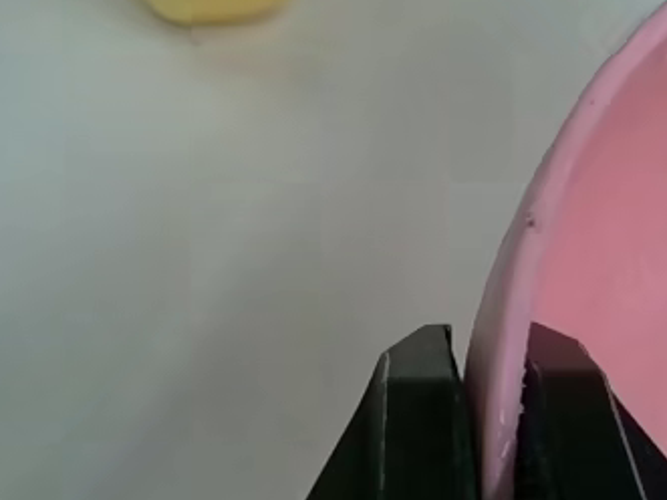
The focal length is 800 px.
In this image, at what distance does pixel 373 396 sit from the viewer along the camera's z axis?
0.230 ft

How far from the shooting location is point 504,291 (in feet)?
0.236

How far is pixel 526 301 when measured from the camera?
0.071 metres

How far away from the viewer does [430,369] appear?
0.071 metres

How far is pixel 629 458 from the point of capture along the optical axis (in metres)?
0.063

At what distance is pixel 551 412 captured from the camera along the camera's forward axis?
6.6 cm

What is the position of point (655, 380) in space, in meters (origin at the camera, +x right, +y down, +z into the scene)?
(0.053, 0.021, 0.125)

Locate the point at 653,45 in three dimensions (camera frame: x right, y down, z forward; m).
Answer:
(0.032, -0.021, 0.077)

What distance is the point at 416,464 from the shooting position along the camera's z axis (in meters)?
0.063

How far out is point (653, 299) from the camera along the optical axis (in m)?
0.123

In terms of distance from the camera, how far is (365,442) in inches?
2.66

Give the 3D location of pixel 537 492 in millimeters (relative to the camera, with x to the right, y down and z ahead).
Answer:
(17, 20, 63)
